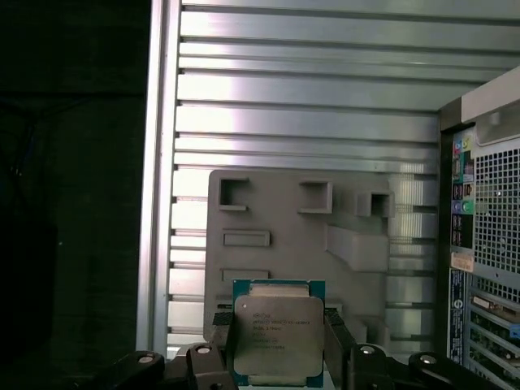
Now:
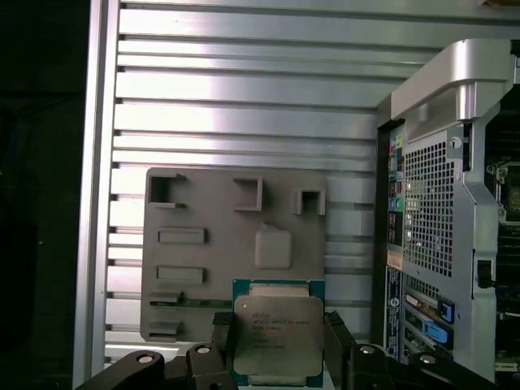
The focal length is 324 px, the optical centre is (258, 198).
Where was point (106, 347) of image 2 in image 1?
[168, 349]
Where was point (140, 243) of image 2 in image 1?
[203, 245]
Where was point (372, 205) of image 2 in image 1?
[434, 208]
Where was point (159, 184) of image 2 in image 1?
[224, 187]
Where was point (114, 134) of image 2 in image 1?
[175, 136]
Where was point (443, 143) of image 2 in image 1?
out of view
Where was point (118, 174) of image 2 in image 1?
[179, 176]
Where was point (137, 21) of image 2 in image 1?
[199, 23]
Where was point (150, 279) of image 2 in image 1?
[215, 281]
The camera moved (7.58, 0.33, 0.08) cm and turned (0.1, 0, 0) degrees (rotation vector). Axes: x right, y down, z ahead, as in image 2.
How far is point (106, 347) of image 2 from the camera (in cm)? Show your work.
Same point in image 1: (168, 349)
Lens distortion: small
Without the rotation = (168, 349) rotated by (-0.1, 0, 0) degrees = (168, 350)
Parallax in x = 168 - 106 = 62 px
Pixels from centre = 168 - 258 = -90 px
Depth = (focal length × move right - pixels from centre × move ahead) / parallax = (324 × 7.58 - (-90) × 0.08) / 62 = (2455.92 - (-7.2)) / 62 = 2463.12 / 62 = 39.7 cm
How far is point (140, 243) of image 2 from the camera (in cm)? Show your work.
Same point in image 1: (203, 245)
Lens distortion: small
Without the rotation = (203, 245) rotated by (-0.1, 0, 0) degrees = (203, 246)
Parallax in x = 203 - 140 = 63 px
Pixels from centre = 203 - 258 = -55 px
Depth = (focal length × move right - pixels from centre × move ahead) / parallax = (324 × 7.58 - (-55) × 0.08) / 63 = (2455.92 - (-4.4)) / 63 = 2460.32 / 63 = 39.1 cm
